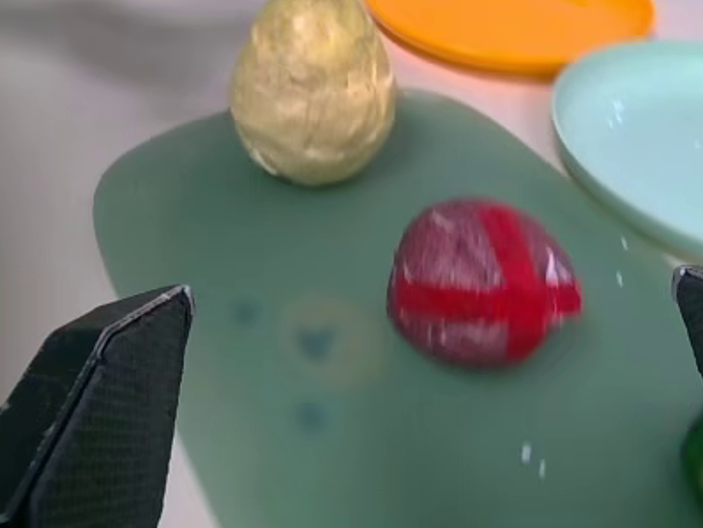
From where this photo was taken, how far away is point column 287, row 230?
The distance between the camera and point column 287, row 230 comes out to 30.0cm.
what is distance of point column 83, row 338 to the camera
Point column 83, row 338 sits 7.5cm from the camera.
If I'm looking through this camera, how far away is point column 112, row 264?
In camera coordinates, point column 112, row 264 has a depth of 28.3cm.
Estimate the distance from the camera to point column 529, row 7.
The camera sees point column 529, row 7 at a depth of 47.2cm.
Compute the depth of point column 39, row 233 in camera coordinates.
From where the picture was taken, point column 39, row 233 is about 29.5cm away.
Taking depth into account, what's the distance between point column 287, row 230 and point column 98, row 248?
In the real scene, point column 287, row 230 and point column 98, row 248 are separated by 7.8cm, point to point.
